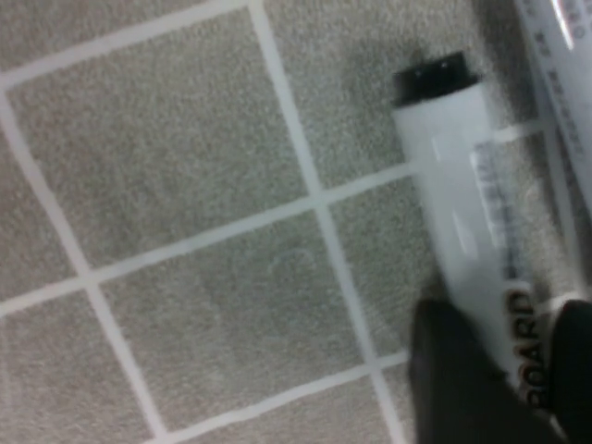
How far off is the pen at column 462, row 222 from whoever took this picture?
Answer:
0.10 metres.
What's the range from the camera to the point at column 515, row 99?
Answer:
0.11 metres.
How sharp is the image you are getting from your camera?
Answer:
It is rather blurry, especially around the gripper fingers and nearby objects.
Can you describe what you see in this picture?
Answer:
A white marker with a black end lies on a grey surface marked with a grid of white lines, with dark gripper fingers around its lower part and another whitish object at the upper right.
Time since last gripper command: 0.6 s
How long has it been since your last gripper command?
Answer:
It has been 0.6 s since my last gripper command.
